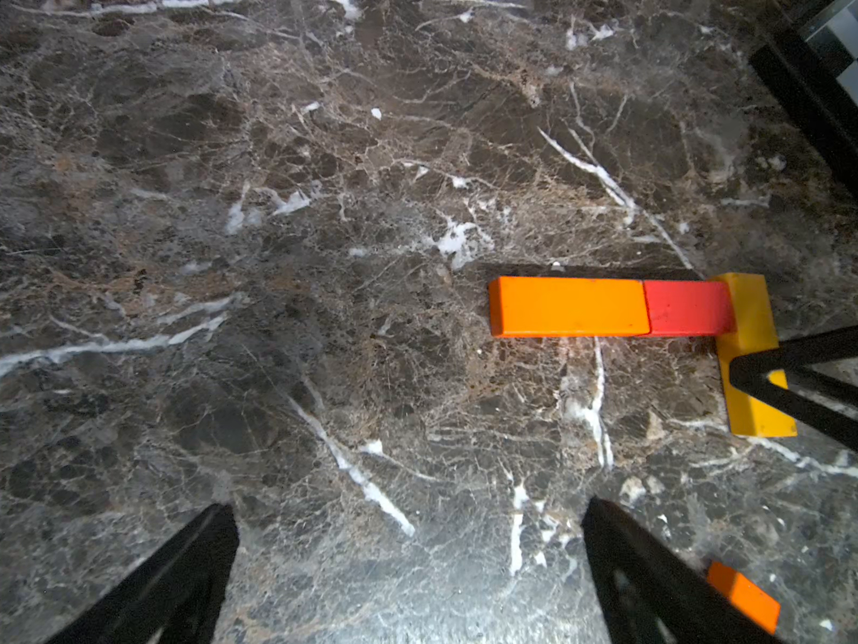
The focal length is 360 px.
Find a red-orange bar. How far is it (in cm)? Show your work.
Pixel: (690, 307)
Endpoints: (689, 281), (689, 335)
Span in pixels = 335 - 281 = 54 px
Real span ~ 3.0 cm
Distance = focal length * real span / span in pixels = 360 * 3.0 / 54 = 20.0 cm
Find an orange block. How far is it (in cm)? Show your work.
Pixel: (537, 307)
Endpoints: (568, 278), (569, 336)
Span in pixels = sqrt((569 - 568)**2 + (336 - 278)**2) = 58 px
Real span ~ 3.0 cm
Distance = focal length * real span / span in pixels = 360 * 3.0 / 58 = 18.6 cm
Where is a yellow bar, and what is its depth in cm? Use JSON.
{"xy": [754, 419], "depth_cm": 20.4}
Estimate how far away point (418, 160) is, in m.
0.210
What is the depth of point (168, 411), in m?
0.162
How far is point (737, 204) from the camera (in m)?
0.252
